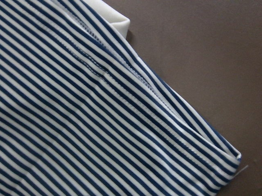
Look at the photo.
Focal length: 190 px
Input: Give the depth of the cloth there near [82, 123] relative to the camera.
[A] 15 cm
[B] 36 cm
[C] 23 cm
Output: [A] 15 cm
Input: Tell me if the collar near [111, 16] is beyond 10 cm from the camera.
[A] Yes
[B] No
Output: [A] Yes
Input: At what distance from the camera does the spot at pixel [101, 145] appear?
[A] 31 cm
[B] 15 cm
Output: [B] 15 cm
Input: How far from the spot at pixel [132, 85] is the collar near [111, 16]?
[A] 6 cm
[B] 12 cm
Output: [A] 6 cm
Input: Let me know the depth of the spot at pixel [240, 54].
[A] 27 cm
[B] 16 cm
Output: [B] 16 cm
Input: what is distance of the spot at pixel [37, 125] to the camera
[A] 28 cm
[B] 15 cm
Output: [B] 15 cm
